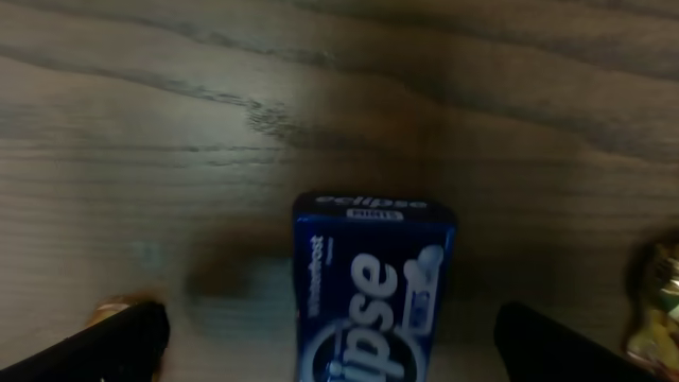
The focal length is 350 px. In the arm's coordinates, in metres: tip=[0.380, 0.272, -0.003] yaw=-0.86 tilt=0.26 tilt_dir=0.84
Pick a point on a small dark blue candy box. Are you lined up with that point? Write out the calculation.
Small dark blue candy box: at (370, 287)
Going straight down, the gripper lands at: (338, 301)
Gap right in the picture ~ 0.008 m
Gap up in the picture ~ 0.013 m
Picture right, in the arm's axes = (cos(yaw), sin(yaw)) = (cos(-0.86), sin(-0.86)) = (0.652, -0.758)
Picture up, in the arm's axes = (-sin(yaw), cos(yaw)) = (0.758, 0.652)
Move = gap right * picture right + gap up * picture up = 0.008 * (0.652, -0.758) + 0.013 * (0.758, 0.652) = (0.015, 0.002) m
New position = tip + move = (0.380, 0.272) + (0.015, 0.002) = (0.395, 0.274) m
Distance to move = sqrt(0.015**2 + 0.002**2) = 0.015 m
Lined up (within 0.02 m)? 0.015 < 0.02, so yes
